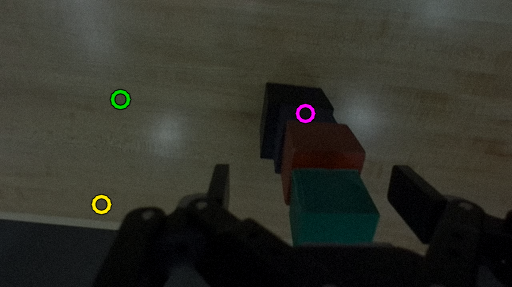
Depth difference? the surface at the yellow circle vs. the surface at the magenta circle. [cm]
Roughly 15.9 centimeters.
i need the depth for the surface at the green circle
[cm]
36.1 centimeters from the camera.
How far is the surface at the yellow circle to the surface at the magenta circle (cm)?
It's about 34.5 centimeters.
